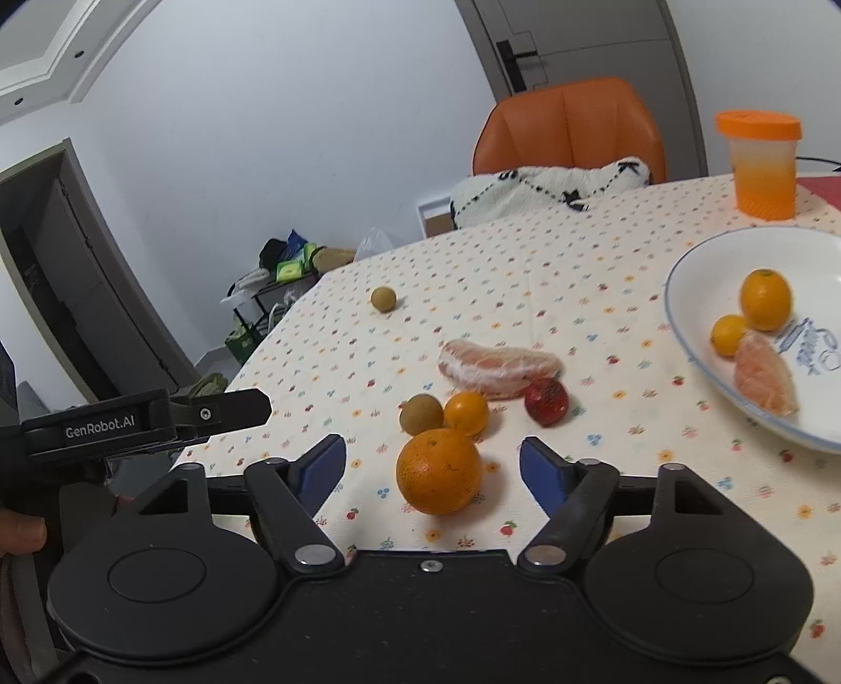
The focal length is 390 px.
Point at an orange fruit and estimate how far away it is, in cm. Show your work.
Location: (439, 464)
Edge pixels: (396, 471), (481, 471)
Apparent span = 481 − 396 = 85 px
True span ≈ 4.0 cm
Distance = focal length × true span / apparent span = 390 × 4.0 / 85 = 18.4 cm
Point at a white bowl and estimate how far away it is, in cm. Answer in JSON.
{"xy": [702, 285], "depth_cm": 20.7}
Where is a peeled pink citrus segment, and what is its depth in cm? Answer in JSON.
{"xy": [763, 376], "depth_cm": 12.2}
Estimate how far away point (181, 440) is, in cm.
13.6
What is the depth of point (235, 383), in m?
0.397
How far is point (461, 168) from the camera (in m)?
1.598
